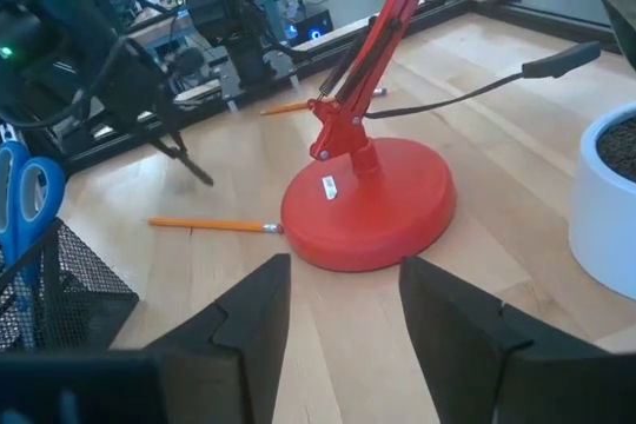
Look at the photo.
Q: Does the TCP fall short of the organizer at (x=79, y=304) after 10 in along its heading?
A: Nope.
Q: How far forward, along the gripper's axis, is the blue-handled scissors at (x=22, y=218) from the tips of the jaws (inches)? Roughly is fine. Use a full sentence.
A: Along where the gripper points, the separation between its tips and the blue-handled scissors at (x=22, y=218) is 6 in.
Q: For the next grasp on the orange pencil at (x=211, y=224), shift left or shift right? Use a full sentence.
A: In the photo, the orange pencil at (x=211, y=224) is found to the left of the gripper.
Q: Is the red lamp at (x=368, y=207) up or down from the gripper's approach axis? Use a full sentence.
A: For pointing at the red lamp at (x=368, y=207), the required vertical shift in the gripper's own frame is down.
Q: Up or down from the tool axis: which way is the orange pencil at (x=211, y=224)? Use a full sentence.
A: In the gripper frame, the vertical direction toward the orange pencil at (x=211, y=224) is down.
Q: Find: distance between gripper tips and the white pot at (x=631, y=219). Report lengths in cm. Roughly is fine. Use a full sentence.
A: The separation between the fingertips and the white pot at (x=631, y=219) measures 16 cm.
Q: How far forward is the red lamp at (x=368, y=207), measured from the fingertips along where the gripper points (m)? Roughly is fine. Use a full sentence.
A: In the gripper's forward direction, the gap from the tips to the red lamp at (x=368, y=207) measures 0.18 m.
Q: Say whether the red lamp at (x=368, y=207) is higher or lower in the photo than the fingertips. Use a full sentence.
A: The red lamp at (x=368, y=207) is higher in the photo.
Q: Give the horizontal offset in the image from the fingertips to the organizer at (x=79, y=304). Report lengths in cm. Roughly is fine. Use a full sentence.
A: With respect to the gripper tips, the lateral displacement of the organizer at (x=79, y=304) is 20 cm to the left.
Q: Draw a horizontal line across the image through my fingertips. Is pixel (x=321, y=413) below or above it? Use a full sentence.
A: Pixel (x=321, y=413) appears below the fingertips in the image.
